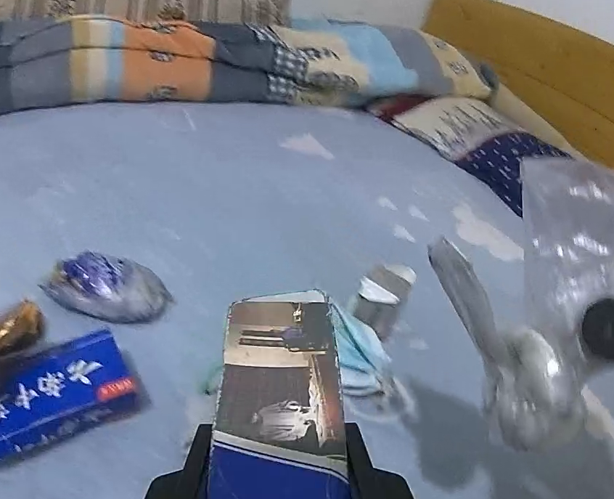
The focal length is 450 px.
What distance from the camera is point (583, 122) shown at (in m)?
0.951

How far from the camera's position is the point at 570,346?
0.127m

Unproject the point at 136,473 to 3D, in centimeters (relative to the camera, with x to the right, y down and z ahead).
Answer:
(-9.1, 11.7, 20.4)

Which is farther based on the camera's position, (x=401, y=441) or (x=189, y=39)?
(x=189, y=39)

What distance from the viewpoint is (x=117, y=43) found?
2.266 ft

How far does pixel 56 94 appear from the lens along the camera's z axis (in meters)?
0.658

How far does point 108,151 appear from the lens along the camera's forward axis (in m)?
0.545

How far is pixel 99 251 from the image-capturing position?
0.360 m

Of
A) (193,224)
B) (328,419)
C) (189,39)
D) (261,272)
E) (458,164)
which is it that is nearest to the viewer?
(328,419)

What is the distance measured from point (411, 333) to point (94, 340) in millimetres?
251

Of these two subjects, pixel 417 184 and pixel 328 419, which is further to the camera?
pixel 417 184

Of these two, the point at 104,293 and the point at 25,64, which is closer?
the point at 104,293

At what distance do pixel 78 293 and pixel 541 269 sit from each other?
276 mm

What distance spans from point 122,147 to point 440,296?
0.448 metres

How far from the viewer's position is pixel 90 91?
2.254 feet

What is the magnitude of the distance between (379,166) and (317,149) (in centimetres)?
10.4

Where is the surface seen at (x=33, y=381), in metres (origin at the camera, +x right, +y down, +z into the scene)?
(-0.149, 0.067, 0.201)

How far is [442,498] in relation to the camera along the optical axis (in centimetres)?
23.5

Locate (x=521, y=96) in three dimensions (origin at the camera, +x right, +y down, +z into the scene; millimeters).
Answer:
(601, -450, 1105)

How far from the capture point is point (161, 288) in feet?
1.026

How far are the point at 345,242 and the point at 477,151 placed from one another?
0.519 m

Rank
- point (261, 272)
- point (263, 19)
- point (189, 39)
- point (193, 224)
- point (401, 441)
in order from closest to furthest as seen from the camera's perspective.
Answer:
point (401, 441) < point (261, 272) < point (193, 224) < point (189, 39) < point (263, 19)

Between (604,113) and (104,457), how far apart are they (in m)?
1.196
